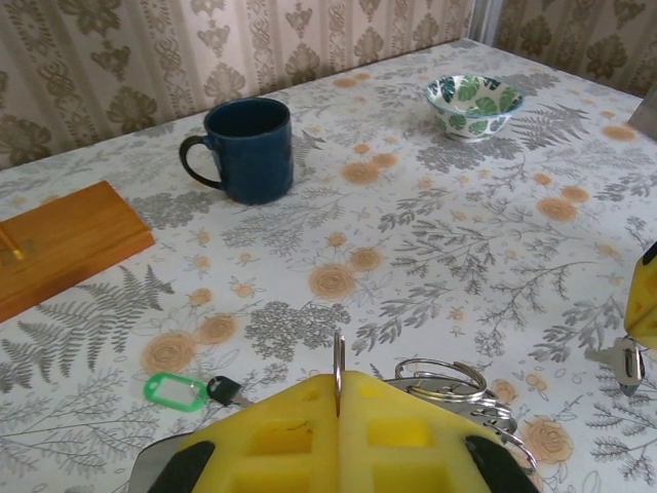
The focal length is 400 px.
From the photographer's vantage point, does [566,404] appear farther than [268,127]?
No

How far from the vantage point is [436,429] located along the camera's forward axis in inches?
2.60

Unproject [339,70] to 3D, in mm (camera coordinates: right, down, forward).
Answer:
(13, -320, 720)

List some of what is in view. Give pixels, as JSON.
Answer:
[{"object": "keyring", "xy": [338, 354]}]

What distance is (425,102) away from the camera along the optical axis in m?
0.62

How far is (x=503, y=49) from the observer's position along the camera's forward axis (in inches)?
32.89

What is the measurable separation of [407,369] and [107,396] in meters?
0.22

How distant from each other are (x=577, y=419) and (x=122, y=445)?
1.005 ft

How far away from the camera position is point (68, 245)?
1.237 ft

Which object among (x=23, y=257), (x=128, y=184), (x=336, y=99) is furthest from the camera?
(x=336, y=99)

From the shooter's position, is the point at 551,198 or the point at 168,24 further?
the point at 168,24

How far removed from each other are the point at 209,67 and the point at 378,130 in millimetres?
269

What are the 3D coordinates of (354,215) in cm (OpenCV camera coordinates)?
(2.4, -3.4, 42.6)

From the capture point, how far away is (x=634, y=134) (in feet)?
1.76

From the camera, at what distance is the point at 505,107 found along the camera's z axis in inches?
20.63

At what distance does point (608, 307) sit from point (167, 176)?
480 mm

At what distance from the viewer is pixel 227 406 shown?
28.1 cm

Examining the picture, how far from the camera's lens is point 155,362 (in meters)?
0.31
